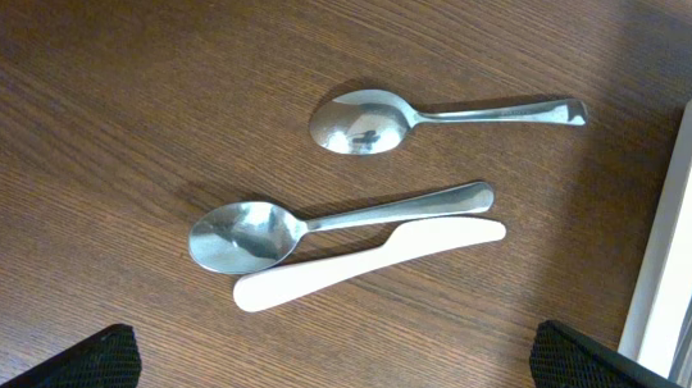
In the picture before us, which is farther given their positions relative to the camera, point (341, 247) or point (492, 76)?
point (492, 76)

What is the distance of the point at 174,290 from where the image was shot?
243 millimetres

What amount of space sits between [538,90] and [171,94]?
0.246 m

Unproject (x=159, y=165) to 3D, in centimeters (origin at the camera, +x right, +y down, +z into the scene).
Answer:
(-11.4, -1.7, 25.3)

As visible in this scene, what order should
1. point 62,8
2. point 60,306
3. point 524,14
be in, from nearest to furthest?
point 60,306
point 62,8
point 524,14

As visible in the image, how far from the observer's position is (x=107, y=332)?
3.33 inches

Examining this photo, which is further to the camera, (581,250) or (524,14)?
(524,14)

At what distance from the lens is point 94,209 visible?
24.4 cm

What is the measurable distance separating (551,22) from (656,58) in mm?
83

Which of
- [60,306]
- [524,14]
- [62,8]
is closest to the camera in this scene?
[60,306]

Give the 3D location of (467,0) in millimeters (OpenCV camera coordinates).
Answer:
(85, -136, 293)

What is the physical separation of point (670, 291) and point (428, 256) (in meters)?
0.130

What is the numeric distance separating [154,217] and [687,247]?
30.4cm

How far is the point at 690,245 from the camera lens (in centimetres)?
23.0

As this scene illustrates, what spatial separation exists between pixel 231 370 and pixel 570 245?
0.230 metres

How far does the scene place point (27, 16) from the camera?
0.257m

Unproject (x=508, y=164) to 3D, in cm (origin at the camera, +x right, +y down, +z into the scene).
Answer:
(10.8, -2.0, 27.9)

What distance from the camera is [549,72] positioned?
0.960ft

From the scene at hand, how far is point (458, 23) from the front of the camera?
0.290m

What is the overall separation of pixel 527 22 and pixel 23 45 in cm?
33.3

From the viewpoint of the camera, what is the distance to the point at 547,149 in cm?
28.4

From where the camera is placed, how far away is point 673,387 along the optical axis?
0.065 m

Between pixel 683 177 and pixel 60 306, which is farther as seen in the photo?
pixel 683 177
